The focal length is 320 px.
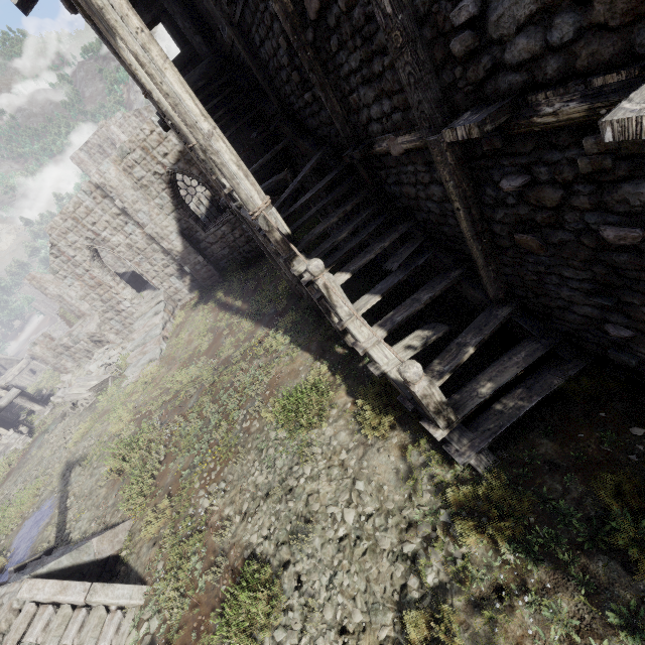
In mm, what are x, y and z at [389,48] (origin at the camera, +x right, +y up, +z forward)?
(713, 2912, 3432)

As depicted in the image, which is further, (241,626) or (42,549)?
(42,549)

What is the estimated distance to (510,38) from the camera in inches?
101

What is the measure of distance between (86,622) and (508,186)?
10.0 metres

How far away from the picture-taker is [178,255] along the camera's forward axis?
1742 centimetres

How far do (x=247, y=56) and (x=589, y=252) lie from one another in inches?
295

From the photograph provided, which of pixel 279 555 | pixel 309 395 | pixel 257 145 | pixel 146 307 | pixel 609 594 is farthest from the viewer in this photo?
pixel 146 307

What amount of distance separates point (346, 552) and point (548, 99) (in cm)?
585

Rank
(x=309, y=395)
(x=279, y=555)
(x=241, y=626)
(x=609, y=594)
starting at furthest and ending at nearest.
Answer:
1. (x=309, y=395)
2. (x=279, y=555)
3. (x=241, y=626)
4. (x=609, y=594)

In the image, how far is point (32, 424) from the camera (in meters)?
21.9

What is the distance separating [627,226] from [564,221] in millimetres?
523

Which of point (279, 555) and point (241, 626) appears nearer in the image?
point (241, 626)

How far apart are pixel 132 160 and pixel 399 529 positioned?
17663mm

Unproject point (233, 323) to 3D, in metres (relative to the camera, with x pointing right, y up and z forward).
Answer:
(-4.08, -0.02, 14.76)

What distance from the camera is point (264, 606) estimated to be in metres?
4.77

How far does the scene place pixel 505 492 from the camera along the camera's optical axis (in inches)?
159

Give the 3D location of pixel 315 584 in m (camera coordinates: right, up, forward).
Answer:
(-0.10, -3.82, 4.71)

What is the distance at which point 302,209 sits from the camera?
58.6 ft

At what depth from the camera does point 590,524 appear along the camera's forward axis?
351 centimetres

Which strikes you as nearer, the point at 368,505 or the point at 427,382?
the point at 427,382

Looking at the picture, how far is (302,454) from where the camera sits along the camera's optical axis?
21.7ft

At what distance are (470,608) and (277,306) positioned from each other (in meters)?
10.6

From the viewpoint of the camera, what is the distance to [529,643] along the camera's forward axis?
321 cm
